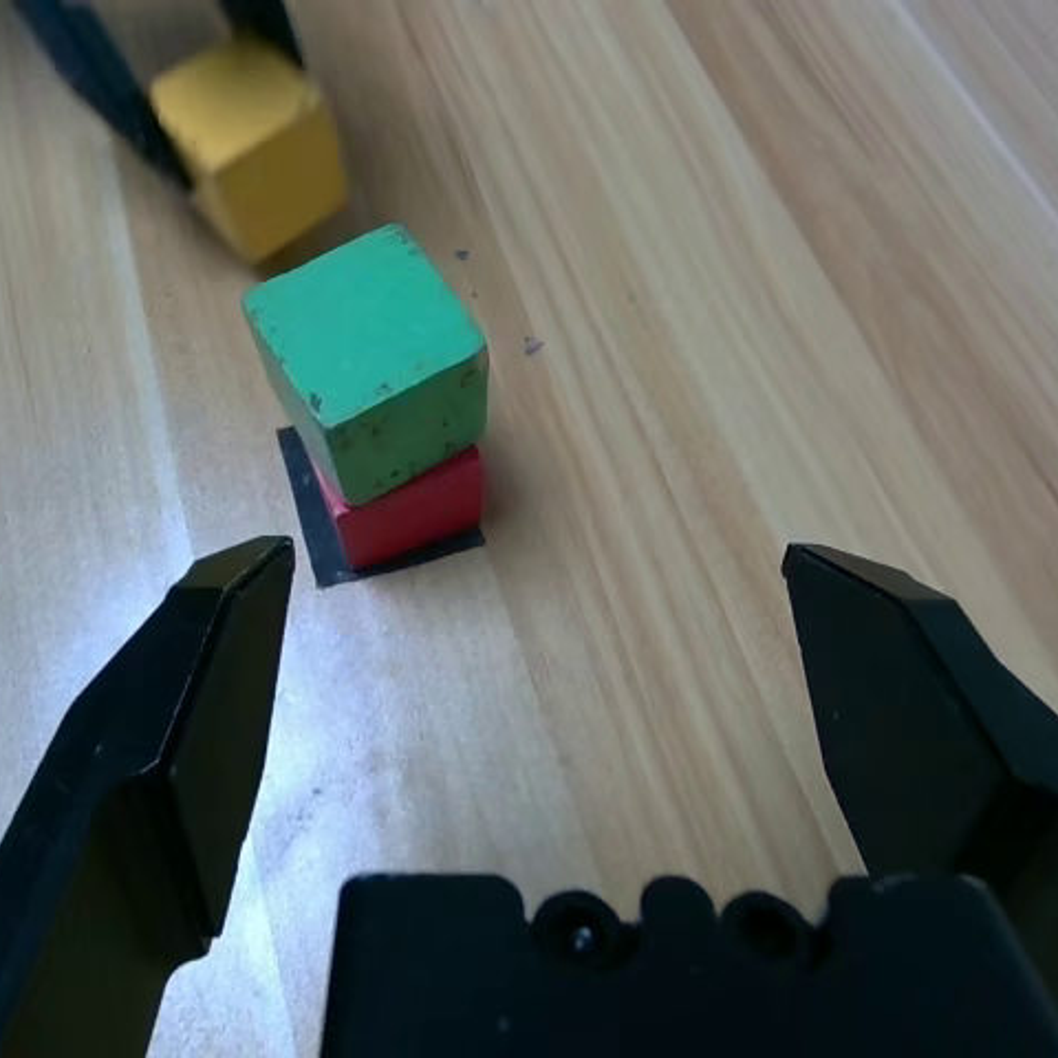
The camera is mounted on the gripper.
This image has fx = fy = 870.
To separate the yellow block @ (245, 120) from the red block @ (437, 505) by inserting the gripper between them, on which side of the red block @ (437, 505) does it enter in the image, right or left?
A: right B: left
B
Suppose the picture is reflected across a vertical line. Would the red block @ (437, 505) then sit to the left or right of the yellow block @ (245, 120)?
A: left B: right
A
